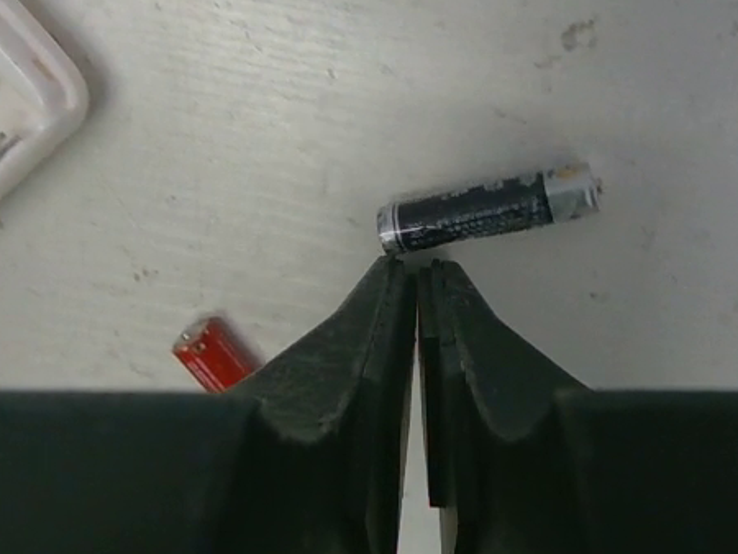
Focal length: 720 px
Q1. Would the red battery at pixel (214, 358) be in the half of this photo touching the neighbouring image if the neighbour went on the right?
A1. no

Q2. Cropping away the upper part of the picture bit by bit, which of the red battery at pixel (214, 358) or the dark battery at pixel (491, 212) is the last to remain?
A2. the red battery

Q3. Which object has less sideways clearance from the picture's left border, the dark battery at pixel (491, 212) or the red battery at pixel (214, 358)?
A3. the red battery

